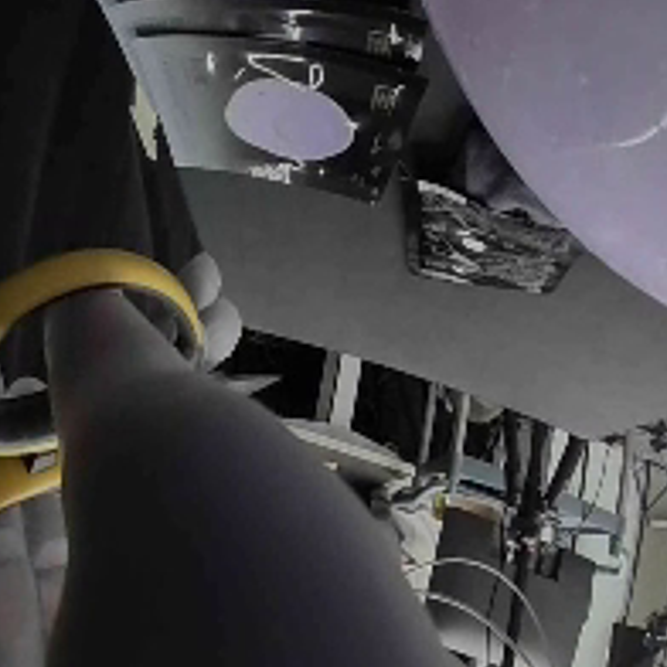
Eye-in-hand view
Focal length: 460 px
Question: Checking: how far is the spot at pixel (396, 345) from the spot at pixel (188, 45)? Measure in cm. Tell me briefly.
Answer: I'd say 41.6 centimetres.

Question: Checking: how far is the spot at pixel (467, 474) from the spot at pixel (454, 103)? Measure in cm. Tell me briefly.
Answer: I'd say 111.5 centimetres.

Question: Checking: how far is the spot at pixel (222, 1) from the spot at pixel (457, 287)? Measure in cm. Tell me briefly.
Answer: I'd say 31.2 centimetres.

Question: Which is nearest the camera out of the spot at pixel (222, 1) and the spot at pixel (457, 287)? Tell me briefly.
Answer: It looks like the spot at pixel (222, 1) is nearer.

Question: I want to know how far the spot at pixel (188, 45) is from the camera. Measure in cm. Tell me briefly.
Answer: It's about 25.7 centimetres away.

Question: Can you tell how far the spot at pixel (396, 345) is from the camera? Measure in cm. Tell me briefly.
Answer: The spot at pixel (396, 345) sits about 61.3 centimetres away.

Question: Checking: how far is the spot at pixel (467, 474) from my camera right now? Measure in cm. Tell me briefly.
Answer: The spot at pixel (467, 474) sits about 128.2 centimetres away.

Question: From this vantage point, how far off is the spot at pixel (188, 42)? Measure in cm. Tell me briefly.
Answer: About 25.4 centimetres from the camera.

